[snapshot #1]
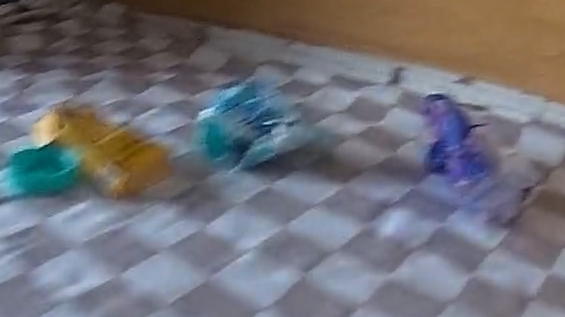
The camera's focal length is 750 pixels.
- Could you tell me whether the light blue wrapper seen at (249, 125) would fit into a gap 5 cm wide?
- no
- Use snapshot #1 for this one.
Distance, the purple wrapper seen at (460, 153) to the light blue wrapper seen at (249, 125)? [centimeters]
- 15.1 cm
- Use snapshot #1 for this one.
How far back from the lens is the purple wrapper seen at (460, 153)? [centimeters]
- 48.2 cm
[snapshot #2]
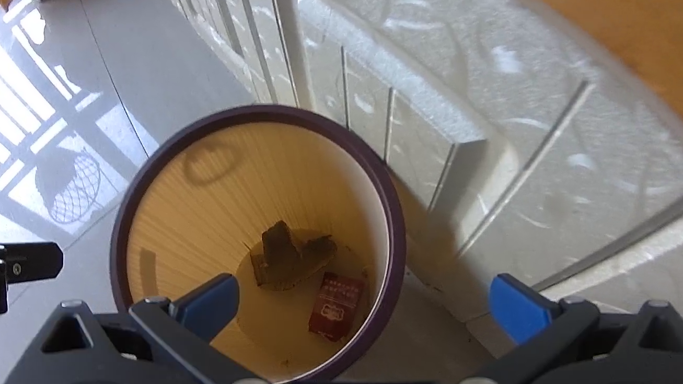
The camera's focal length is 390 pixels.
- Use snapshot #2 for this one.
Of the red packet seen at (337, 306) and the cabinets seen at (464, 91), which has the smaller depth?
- the cabinets
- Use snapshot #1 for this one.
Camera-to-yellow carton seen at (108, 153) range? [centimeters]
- 48.0 cm
